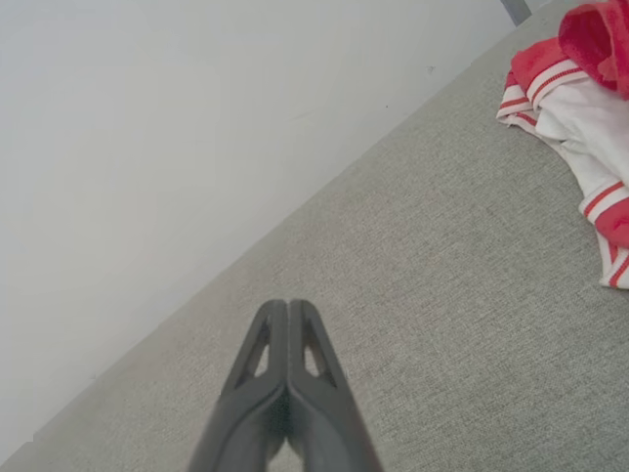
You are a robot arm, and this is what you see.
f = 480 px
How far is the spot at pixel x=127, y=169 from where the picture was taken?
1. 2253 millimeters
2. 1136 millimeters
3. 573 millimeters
3.
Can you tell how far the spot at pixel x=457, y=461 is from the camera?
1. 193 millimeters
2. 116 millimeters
1.
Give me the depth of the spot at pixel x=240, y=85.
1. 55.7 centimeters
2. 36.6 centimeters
1.
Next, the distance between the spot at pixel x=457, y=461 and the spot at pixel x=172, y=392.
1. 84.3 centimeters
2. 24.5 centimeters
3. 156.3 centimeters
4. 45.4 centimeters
2.
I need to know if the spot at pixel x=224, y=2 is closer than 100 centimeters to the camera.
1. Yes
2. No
1.
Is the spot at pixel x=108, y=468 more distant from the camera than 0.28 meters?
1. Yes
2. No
1.
